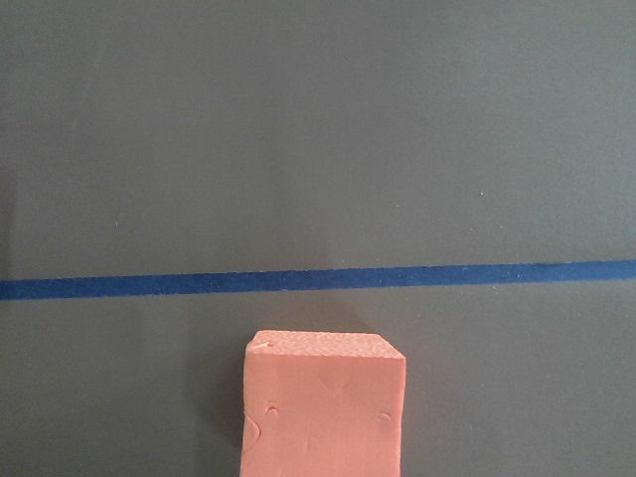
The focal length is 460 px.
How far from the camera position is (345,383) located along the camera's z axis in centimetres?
16.8

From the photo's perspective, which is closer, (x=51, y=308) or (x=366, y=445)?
(x=366, y=445)

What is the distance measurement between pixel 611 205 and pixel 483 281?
0.253 feet

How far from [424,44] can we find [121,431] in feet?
0.793

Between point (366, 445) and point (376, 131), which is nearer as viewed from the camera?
point (366, 445)

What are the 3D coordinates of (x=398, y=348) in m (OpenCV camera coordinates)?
(0.040, 0.053, 0.226)

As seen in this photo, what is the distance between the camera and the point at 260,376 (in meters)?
0.168

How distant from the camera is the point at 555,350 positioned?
228 millimetres

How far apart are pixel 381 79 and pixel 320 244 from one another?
3.51 inches

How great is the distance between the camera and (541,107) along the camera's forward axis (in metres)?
0.235

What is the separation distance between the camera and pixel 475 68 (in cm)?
23.5

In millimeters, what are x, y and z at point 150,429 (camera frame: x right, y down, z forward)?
(-80, 90, 219)

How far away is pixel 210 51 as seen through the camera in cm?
23.2

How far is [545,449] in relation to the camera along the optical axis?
225mm

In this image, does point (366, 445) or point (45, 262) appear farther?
point (45, 262)

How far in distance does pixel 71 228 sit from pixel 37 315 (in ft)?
0.147

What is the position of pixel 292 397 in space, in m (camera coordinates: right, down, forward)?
(-0.009, 0.057, 0.168)

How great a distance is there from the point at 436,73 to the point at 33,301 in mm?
229

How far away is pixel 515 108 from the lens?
0.234 m

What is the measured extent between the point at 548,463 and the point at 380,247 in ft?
0.438

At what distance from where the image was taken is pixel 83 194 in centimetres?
22.6
